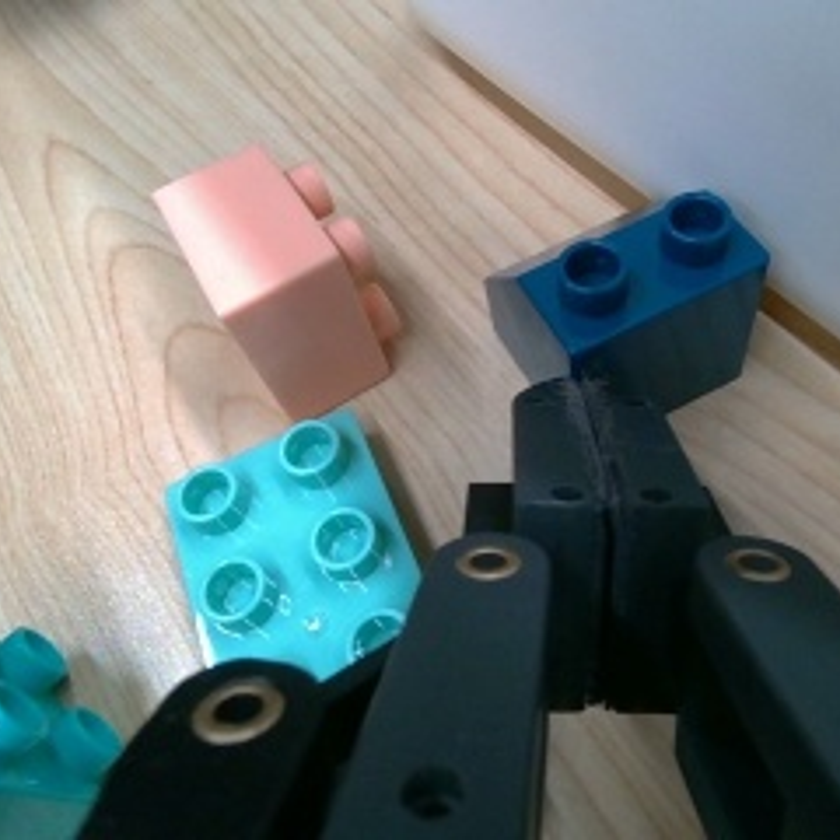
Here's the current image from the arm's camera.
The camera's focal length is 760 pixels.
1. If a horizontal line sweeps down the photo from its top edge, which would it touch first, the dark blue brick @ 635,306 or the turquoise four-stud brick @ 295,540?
the dark blue brick
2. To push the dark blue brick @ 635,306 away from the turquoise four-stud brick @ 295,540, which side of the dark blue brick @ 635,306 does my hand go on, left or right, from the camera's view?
left
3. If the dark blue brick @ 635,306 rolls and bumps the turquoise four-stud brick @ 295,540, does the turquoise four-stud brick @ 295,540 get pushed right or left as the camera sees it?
left
